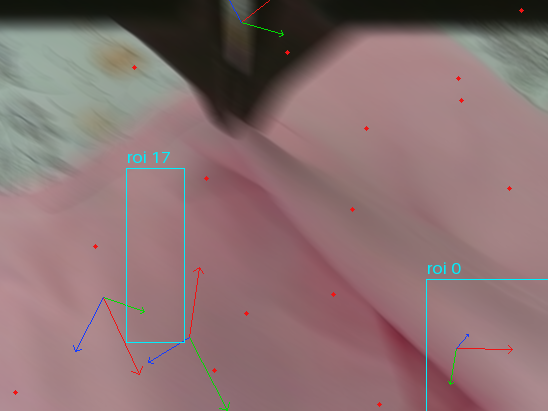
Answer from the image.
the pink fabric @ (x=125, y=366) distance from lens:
155 mm
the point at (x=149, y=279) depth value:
171 mm
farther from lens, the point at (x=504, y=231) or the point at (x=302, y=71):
The point at (x=504, y=231)
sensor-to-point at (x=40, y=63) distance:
243 mm
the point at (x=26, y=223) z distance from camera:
177 mm
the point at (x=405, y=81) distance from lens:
208 mm
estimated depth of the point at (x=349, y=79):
212 mm
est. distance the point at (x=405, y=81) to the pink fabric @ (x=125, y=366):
143 mm
